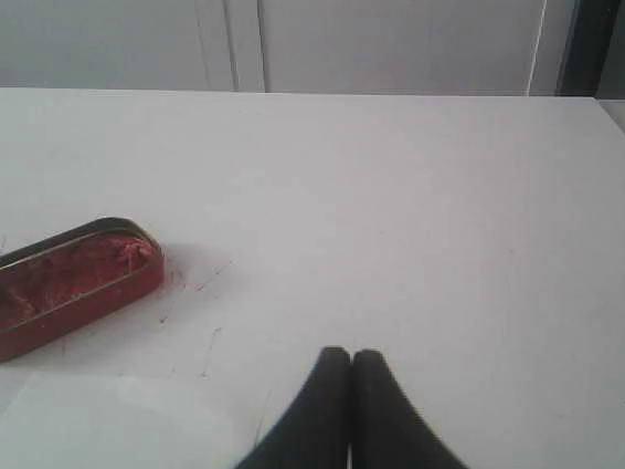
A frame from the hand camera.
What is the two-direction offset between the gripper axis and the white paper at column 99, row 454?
12.9 cm to the left; 12.5 cm down
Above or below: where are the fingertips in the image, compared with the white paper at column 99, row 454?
above
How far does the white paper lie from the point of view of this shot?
28.1 cm
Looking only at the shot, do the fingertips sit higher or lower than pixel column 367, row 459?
higher
